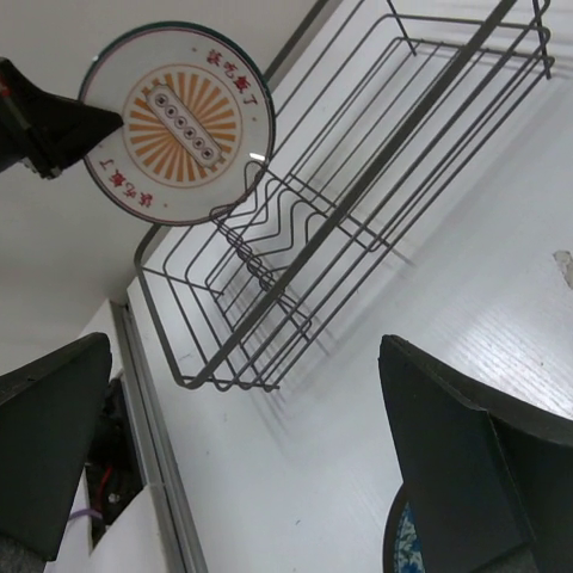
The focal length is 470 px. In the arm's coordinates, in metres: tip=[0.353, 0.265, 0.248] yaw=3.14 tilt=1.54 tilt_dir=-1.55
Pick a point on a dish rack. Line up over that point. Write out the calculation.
Dish rack: pixel (389, 110)
Going straight down, the gripper lands at: (511, 486)
Gap right in the picture ≈ -0.001 m
Gap up in the picture ≈ 0.389 m
Picture right, in the arm's axes = (cos(yaw), sin(yaw)) = (cos(3.14), sin(3.14)) = (-1.000, 0.002)
Picture up, in the arm's axes = (-sin(yaw), cos(yaw)) = (-0.002, -1.000)
Move = gap right · picture right + gap up · picture up = -0.001 · (-1.000, 0.002) + 0.389 · (-0.002, -1.000) = (0.000, -0.389) m
Target = tip + move = (0.353, 0.265) + (0.000, -0.389) = (0.353, -0.124) m
Distance to move = √(0.000² + (-0.389)²) = 0.389 m
Lined up already (within 0.02 m)? 0.389 ≥ 0.02, so no
